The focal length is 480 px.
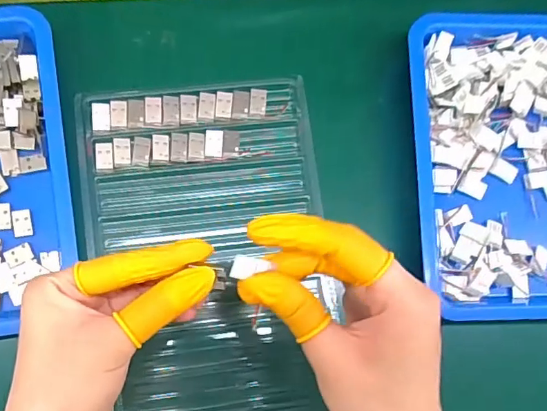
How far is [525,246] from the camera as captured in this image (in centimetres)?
36.6

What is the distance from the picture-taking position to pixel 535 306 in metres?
0.353

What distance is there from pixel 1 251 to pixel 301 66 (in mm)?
254

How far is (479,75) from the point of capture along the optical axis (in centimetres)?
38.3

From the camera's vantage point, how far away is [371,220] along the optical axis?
1.150 ft

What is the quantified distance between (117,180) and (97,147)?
27 mm

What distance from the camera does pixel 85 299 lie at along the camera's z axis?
0.220 metres

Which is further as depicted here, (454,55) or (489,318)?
(454,55)

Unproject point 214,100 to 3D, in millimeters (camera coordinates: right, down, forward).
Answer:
(-44, -73, 351)

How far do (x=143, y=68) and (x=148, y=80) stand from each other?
0.034 ft

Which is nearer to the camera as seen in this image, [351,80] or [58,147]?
[58,147]

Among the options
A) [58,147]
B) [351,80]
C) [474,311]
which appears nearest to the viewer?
[58,147]

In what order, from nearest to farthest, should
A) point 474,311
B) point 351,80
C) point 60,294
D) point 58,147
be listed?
1. point 60,294
2. point 58,147
3. point 474,311
4. point 351,80

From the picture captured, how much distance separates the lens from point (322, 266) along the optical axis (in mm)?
226

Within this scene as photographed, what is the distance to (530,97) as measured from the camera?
0.395 meters

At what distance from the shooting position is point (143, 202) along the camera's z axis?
328mm

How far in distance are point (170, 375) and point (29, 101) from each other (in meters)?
0.209

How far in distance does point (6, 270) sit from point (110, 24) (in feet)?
0.630

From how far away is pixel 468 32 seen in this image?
0.389 m

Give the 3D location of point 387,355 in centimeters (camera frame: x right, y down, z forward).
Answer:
(4.9, 6.6, 20.8)

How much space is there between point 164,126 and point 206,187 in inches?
2.04

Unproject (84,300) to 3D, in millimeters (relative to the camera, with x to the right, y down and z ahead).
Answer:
(-93, 46, 219)

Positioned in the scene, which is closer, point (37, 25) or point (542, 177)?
point (37, 25)
